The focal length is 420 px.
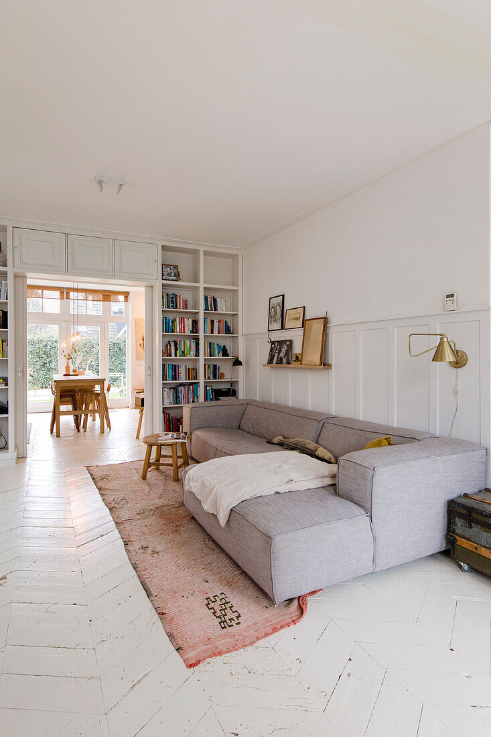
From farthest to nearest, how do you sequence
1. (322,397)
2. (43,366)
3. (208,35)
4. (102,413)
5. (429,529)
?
(43,366)
(102,413)
(322,397)
(429,529)
(208,35)

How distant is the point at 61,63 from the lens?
2127 mm

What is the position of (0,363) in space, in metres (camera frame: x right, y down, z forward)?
(-2.83, -0.06, 4.86)

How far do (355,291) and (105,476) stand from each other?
9.66ft

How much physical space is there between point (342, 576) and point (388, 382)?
64.8 inches

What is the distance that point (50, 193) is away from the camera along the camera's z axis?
3850mm

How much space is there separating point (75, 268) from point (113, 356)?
5041 mm

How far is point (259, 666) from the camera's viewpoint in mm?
1644

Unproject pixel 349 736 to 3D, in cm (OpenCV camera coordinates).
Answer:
(33, 117, 135)

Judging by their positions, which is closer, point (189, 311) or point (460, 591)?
point (460, 591)

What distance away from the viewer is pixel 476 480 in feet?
8.30

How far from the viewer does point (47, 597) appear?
2100 millimetres

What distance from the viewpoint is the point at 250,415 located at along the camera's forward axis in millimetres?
4719

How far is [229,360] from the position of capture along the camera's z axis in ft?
19.8

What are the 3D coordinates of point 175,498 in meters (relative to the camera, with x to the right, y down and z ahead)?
(-0.58, 1.08, 3.49)

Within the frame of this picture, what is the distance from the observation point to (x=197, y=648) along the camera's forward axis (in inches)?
68.2

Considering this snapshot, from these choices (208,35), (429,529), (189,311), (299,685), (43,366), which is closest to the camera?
(299,685)

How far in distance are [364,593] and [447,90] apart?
2719 millimetres

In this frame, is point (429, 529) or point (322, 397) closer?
point (429, 529)

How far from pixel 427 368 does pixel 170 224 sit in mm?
3187

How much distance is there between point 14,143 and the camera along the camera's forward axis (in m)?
2.93

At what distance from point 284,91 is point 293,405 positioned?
2.98 metres

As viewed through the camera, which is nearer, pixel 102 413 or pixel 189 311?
pixel 189 311
